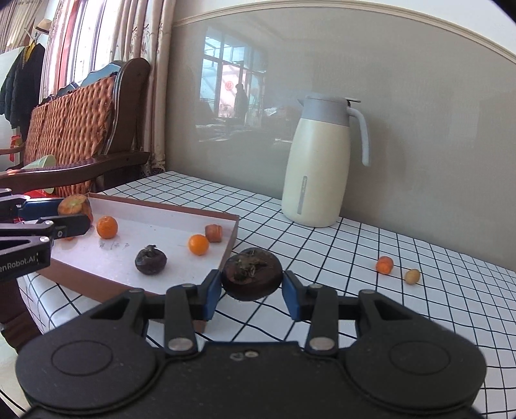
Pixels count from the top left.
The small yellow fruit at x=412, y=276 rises 0.024 m from the table.
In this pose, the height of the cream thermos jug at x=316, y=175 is 0.256 m.
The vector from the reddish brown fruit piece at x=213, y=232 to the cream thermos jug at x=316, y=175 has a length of 0.224 m.
